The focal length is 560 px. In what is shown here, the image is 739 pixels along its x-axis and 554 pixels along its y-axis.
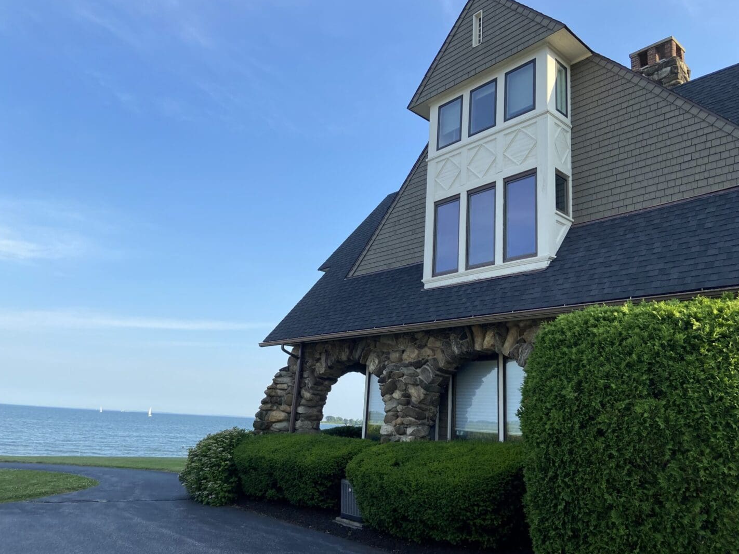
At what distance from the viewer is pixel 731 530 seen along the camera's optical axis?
441cm

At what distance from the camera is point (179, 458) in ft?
79.8

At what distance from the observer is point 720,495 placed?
14.7 ft

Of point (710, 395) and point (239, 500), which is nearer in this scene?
point (710, 395)

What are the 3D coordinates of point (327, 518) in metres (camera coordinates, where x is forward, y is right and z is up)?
(9.17, -0.70, -3.99)

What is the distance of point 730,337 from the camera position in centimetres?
480

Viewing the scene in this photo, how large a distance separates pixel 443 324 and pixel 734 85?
281 inches

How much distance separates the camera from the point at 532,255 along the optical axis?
31.7 ft

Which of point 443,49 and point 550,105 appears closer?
point 550,105

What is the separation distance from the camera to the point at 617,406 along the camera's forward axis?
5160 millimetres

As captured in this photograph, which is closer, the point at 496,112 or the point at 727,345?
the point at 727,345

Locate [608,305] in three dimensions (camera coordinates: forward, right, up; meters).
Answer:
(7.57, 3.25, -0.39)

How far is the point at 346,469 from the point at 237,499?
139 inches

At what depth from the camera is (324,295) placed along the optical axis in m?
14.1

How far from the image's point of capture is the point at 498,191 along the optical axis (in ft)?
34.3

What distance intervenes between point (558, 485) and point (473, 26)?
32.9 feet

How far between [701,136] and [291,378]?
31.2 feet

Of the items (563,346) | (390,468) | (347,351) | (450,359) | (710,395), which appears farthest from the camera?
(347,351)

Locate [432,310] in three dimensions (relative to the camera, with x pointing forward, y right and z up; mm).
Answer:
(10209, 1158, -611)

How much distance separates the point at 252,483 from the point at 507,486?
18.5ft

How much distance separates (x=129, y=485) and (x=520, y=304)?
9.87 metres

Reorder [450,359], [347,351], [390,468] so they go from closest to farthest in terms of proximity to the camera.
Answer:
[390,468]
[450,359]
[347,351]

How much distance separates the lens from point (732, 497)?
442 cm
